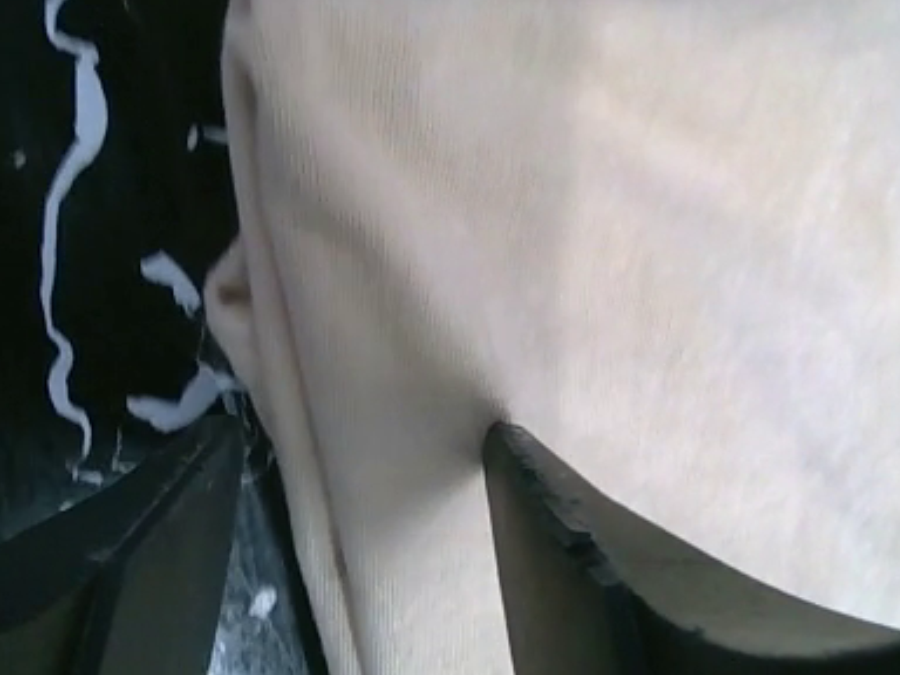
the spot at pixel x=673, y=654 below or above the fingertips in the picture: below
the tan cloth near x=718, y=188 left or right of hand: right
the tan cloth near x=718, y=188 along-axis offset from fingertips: 36 millimeters
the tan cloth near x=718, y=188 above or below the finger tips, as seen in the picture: above
